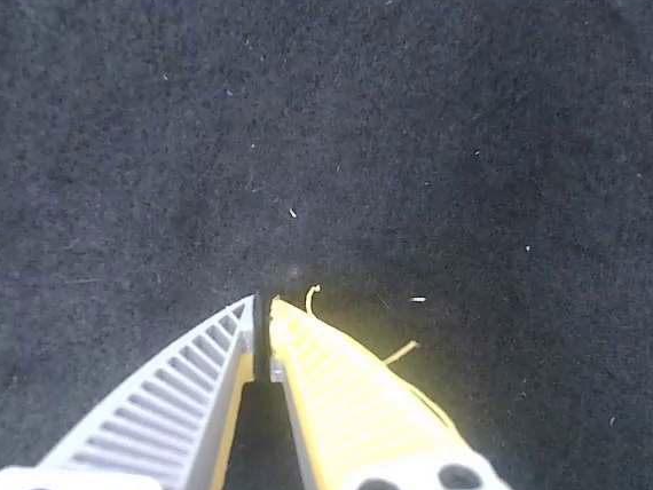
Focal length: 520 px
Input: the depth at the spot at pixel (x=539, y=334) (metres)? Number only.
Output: 0.140
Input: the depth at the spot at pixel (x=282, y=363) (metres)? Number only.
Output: 0.113
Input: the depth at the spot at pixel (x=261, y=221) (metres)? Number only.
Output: 0.127
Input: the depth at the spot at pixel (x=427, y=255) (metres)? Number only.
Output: 0.135
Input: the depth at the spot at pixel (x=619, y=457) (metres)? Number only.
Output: 0.143
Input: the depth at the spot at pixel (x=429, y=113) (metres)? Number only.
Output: 0.135
